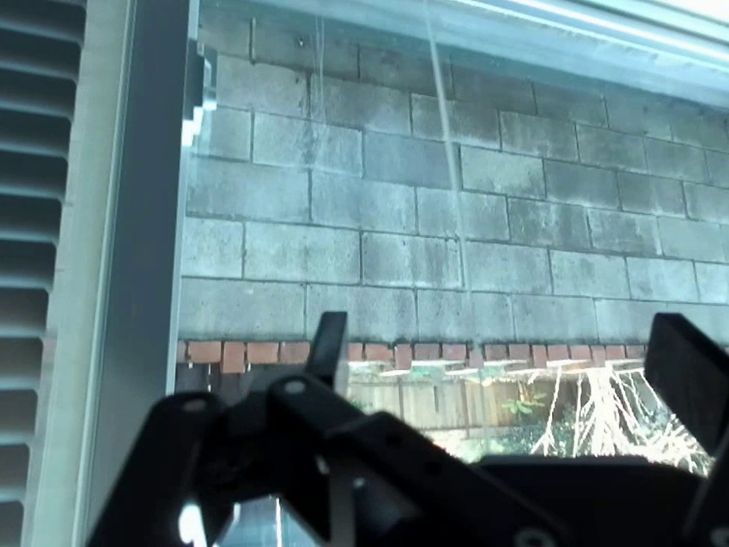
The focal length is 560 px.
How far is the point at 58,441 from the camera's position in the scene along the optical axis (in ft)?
0.83

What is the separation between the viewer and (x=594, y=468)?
0.09 m

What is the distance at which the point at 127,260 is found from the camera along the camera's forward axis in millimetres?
294

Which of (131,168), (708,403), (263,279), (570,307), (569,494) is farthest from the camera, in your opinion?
(570,307)

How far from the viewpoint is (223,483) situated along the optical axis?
0.11m

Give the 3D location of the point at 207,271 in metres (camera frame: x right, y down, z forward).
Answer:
(-0.482, -0.006, 1.743)

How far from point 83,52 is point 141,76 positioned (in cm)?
4.3

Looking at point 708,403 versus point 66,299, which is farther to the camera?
point 66,299

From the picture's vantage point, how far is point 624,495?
0.09m

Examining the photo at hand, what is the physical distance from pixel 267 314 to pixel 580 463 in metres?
1.72

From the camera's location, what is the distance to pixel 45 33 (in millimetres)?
284

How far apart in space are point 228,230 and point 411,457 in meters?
1.77

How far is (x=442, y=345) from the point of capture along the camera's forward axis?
193.7cm

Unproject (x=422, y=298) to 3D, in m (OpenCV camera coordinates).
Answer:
(0.206, 0.087, 1.958)

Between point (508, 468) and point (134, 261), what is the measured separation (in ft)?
0.82

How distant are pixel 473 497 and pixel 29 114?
28.0 cm

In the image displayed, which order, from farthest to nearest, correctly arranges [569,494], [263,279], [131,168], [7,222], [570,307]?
[570,307]
[263,279]
[131,168]
[7,222]
[569,494]

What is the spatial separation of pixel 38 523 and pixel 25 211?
5.28 inches

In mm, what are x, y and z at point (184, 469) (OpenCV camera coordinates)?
(-29, 32, 92)

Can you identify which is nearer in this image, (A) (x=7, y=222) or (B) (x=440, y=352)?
(A) (x=7, y=222)

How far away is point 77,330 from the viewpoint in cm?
26.9

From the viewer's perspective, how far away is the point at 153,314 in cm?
29.4

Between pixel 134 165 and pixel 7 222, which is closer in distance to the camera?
pixel 7 222
